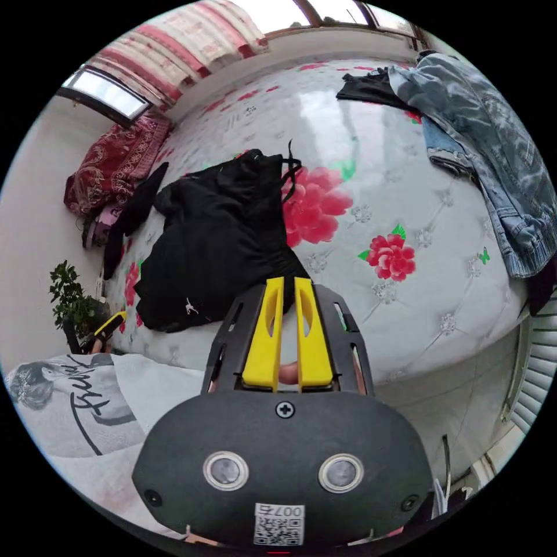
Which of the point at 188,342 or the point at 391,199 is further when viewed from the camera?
the point at 188,342

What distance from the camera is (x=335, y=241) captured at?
259 mm

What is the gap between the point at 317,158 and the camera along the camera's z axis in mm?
301

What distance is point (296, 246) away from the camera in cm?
28.6

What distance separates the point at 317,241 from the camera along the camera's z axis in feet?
0.892

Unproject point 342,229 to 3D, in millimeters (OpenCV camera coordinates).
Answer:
(107, -95, 257)

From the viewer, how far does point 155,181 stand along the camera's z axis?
24.09 inches

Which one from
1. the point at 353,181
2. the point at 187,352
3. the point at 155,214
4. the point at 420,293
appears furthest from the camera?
the point at 155,214

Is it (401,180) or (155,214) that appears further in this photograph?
(155,214)

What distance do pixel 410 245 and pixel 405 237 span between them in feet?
0.048

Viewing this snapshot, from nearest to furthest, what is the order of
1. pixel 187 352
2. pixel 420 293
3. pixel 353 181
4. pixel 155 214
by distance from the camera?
pixel 420 293 < pixel 353 181 < pixel 187 352 < pixel 155 214

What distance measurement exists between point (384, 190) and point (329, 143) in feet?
0.633

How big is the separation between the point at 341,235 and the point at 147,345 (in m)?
0.667

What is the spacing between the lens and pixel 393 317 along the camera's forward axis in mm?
206

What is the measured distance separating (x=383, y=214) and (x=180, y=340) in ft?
1.731

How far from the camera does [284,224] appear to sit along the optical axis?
0.302m

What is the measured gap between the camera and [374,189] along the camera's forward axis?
243 millimetres

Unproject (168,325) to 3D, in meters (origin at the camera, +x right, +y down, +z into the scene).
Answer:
(-0.301, 0.108, 0.371)

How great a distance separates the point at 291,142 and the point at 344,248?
13.60 inches

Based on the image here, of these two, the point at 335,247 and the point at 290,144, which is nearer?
the point at 335,247

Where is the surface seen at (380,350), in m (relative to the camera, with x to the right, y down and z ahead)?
(0.151, 0.098, 0.205)

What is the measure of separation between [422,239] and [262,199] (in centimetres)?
31.4

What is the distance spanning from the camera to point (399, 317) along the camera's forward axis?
0.202m
